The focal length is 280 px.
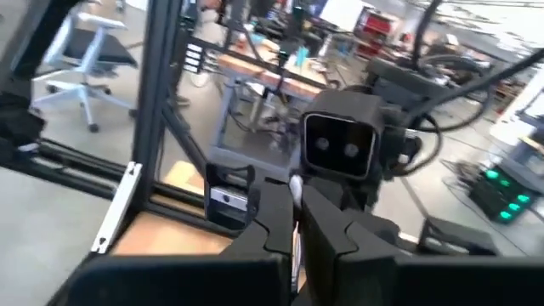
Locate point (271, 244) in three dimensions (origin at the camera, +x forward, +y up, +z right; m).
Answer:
(0.062, -0.021, 0.000)

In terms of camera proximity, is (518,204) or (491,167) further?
(491,167)

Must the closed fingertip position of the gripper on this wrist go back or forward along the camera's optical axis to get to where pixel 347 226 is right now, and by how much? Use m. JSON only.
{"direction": "back", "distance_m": 0.038}

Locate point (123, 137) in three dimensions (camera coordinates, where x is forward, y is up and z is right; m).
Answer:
(2.030, 0.101, -1.085)

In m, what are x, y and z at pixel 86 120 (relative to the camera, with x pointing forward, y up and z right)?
(2.054, 0.230, -1.382)

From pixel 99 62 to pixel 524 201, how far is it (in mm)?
3871

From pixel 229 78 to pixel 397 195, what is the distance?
1.973 metres

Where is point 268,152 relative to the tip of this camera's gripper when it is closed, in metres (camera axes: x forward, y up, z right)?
(2.122, 0.006, -0.031)

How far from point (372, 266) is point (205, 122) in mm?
2472

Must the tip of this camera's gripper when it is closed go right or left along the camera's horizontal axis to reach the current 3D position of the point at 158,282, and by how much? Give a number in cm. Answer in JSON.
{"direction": "left", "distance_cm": 2.4}

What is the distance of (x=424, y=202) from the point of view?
268.1 cm

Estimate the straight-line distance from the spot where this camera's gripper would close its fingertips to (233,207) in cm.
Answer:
11.7

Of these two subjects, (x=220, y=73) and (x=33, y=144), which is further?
(x=220, y=73)

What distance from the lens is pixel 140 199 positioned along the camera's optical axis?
0.516m

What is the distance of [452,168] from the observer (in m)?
3.635

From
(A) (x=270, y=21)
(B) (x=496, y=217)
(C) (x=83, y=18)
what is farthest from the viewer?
(B) (x=496, y=217)

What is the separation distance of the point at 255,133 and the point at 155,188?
1.896 m

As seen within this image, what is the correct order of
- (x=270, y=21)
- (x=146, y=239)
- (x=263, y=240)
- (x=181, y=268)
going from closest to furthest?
(x=181, y=268), (x=263, y=240), (x=146, y=239), (x=270, y=21)

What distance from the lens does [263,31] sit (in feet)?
7.972

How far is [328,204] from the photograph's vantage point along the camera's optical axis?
86mm

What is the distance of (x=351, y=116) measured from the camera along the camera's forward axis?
16.7cm

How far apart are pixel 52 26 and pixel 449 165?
169.12 inches

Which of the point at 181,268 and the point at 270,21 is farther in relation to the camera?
the point at 270,21

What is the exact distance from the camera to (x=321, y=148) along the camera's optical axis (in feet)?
0.605

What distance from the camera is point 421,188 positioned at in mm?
2915

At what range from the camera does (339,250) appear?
61 millimetres

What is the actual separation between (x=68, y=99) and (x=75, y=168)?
1928 millimetres
